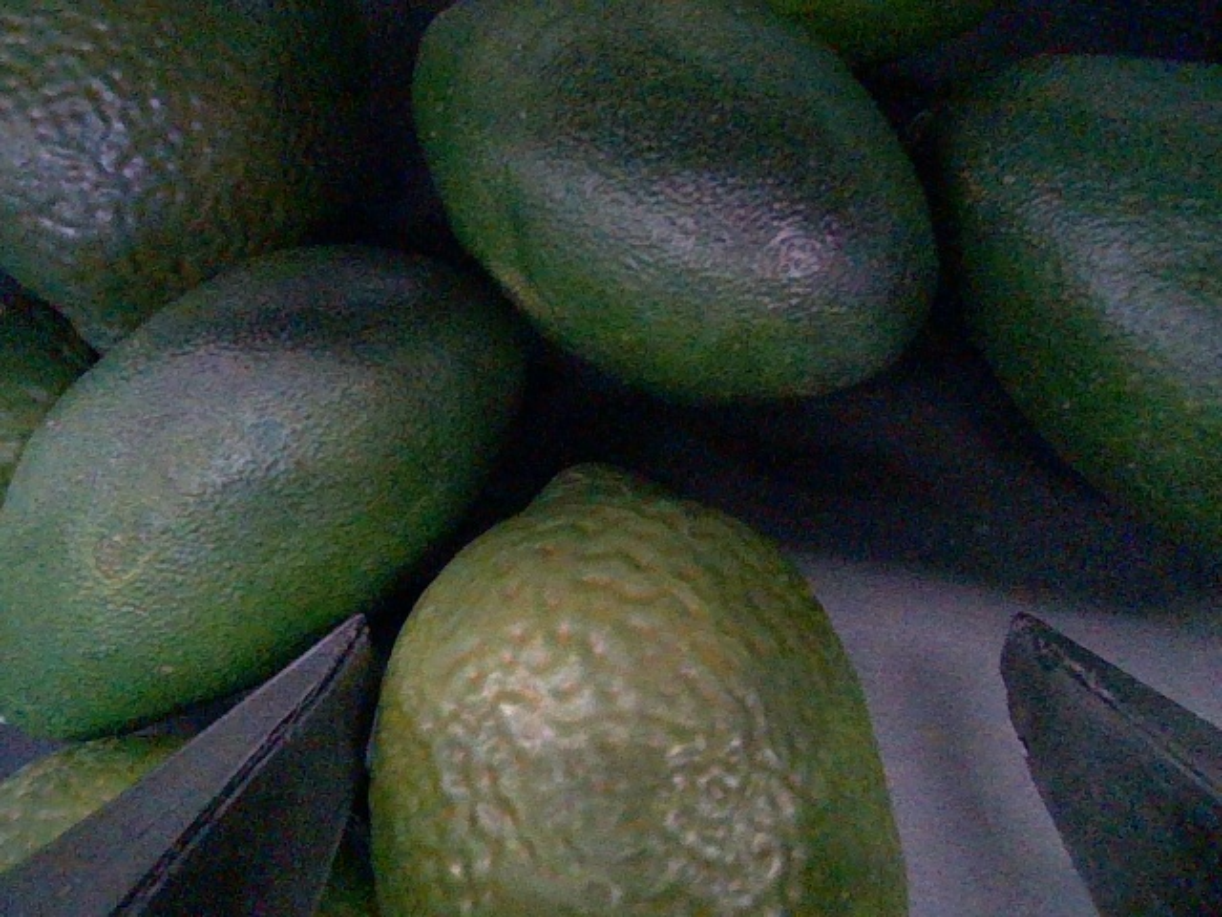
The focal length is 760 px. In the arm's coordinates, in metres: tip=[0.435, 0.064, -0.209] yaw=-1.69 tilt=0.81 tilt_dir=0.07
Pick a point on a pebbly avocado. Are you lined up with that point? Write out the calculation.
Pebbly avocado: pixel (631, 707)
Spot straight below the gripper: (671, 638)
Gap right in the image: about -0.001 m
Gap up in the image: about -0.008 m
Image right, in the arm's axes = (cos(yaw), sin(yaw)) = (cos(-1.69), sin(-1.69)) = (-0.119, -0.993)
Image up, in the arm's axes = (-sin(yaw), cos(yaw)) = (0.993, -0.119)
Move = gap right * image right + gap up * image up = -0.001 * (-0.119, -0.993) + (-0.008) * (0.993, -0.119) = (-0.008, 0.002) m
New position = tip + move = (0.435, 0.064) + (-0.008, 0.002) = (0.427, 0.066) m
Length of the move = sqrt((-0.008)^2 + 0.002^2) = 0.008 m
Lined up (within 0.02 m)? 0.008 < 0.02, so yes
